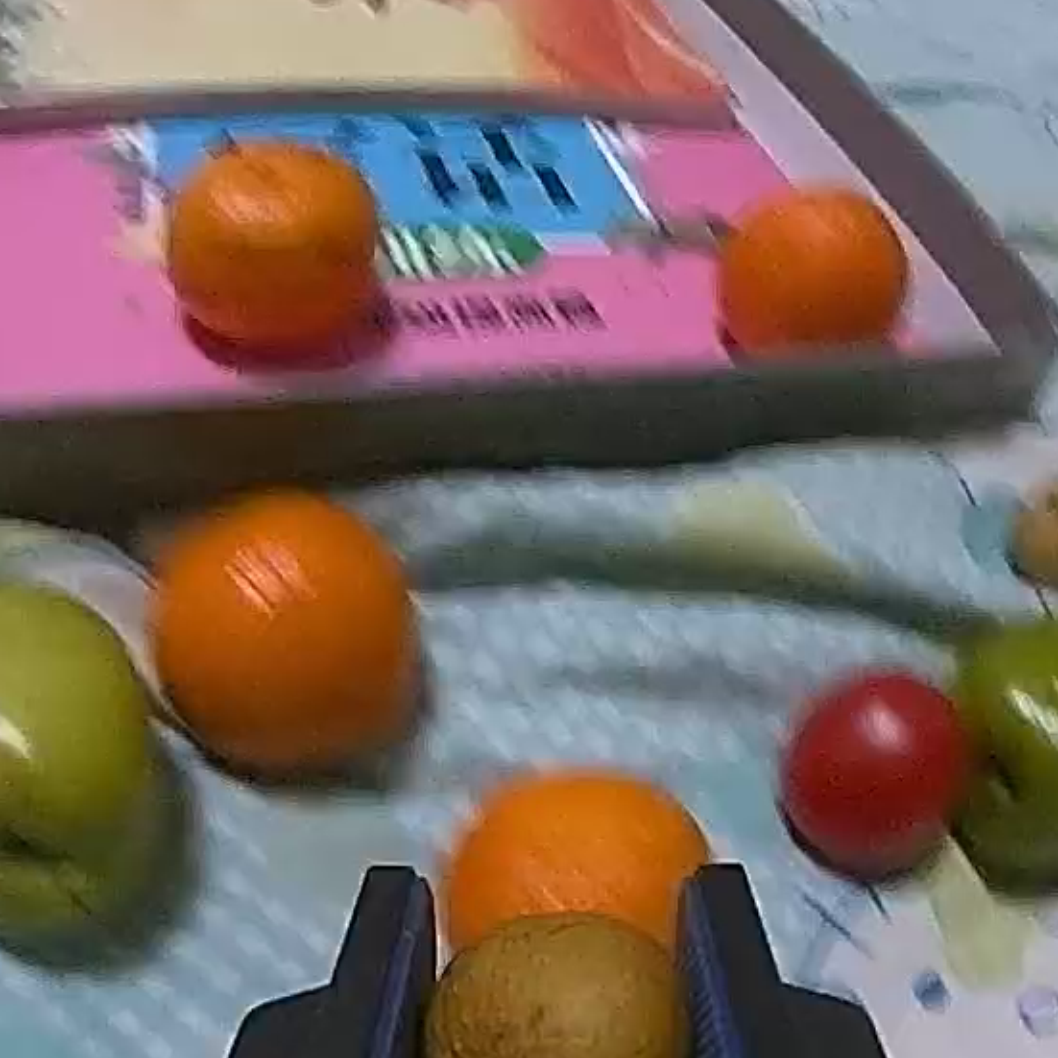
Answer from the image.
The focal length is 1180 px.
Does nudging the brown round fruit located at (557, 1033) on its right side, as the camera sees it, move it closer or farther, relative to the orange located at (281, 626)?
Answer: Closer
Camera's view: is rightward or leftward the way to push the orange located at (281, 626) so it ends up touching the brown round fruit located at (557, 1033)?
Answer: Rightward
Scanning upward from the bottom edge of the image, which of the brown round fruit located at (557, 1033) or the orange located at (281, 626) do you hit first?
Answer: The brown round fruit
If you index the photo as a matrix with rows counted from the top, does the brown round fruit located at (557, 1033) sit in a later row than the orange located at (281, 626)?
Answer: Yes
